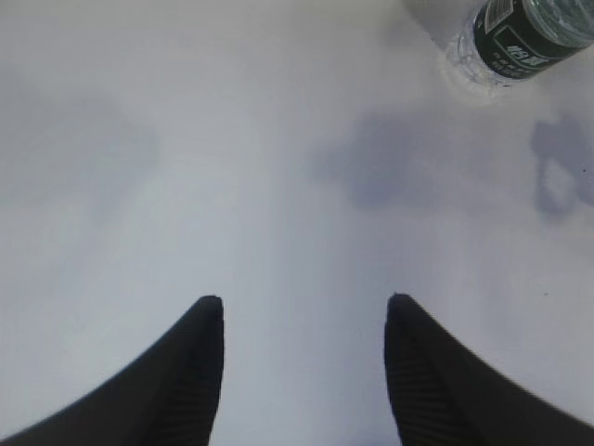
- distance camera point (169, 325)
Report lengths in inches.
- 11.8 in
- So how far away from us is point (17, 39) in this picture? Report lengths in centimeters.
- 29.9 cm
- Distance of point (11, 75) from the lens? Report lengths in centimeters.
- 29.8 cm
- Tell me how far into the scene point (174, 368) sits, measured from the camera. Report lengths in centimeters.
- 8.3 cm
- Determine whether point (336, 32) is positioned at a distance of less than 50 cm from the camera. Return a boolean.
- True
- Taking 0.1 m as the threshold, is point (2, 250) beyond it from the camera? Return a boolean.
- True
